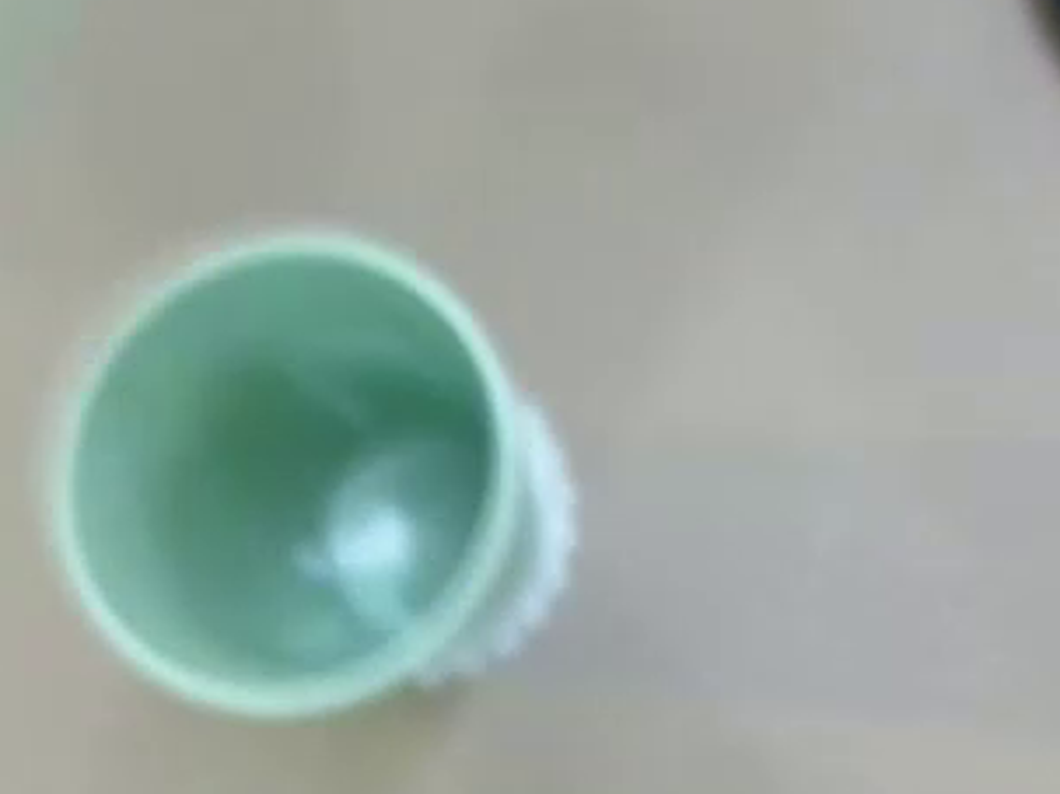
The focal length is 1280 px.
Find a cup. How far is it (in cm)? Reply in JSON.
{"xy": [313, 491], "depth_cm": 36.7}
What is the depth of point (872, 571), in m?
0.354
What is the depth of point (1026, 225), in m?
0.358
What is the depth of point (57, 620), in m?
0.396
